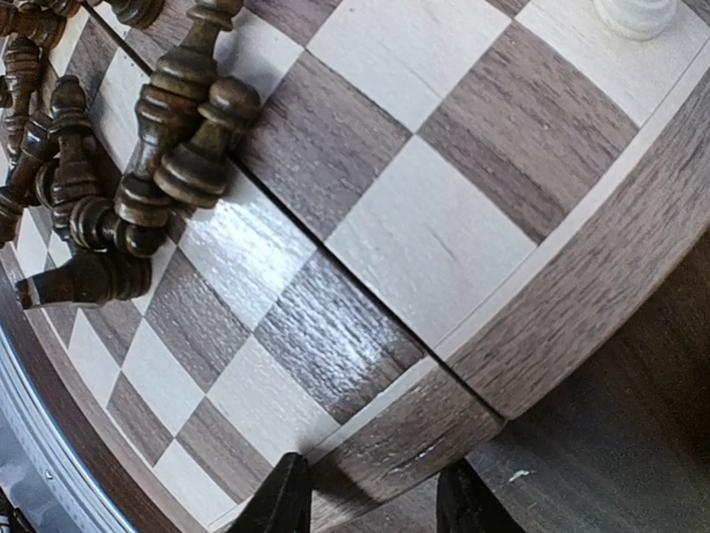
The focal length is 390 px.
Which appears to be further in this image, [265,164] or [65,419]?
[65,419]

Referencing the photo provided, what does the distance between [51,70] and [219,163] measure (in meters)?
0.121

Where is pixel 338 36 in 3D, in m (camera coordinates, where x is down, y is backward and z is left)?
(-0.049, -0.074, 0.004)

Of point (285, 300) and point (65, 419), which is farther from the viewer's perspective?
point (65, 419)

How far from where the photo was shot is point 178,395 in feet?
0.379

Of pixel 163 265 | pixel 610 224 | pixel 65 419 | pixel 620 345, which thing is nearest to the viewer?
pixel 610 224

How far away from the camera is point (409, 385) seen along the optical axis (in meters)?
0.084

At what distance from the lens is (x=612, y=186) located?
0.061 meters

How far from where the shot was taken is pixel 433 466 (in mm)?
85

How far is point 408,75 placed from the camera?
0.071 meters

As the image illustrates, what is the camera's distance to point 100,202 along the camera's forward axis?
0.314ft

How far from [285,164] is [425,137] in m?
0.032

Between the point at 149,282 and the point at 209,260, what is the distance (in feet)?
0.089

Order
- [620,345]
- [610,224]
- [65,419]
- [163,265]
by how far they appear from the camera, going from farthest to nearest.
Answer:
[65,419] > [163,265] > [620,345] > [610,224]

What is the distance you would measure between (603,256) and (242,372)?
0.092 metres

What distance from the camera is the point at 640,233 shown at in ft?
0.198

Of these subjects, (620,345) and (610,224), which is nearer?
(610,224)

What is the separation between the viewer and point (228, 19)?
77 mm

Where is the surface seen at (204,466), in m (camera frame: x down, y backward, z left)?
(0.071, -0.120, 0.053)

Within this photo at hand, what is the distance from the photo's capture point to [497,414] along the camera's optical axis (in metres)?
0.078

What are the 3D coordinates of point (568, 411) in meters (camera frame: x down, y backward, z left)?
(0.040, -0.092, -0.058)

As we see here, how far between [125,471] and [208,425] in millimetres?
133
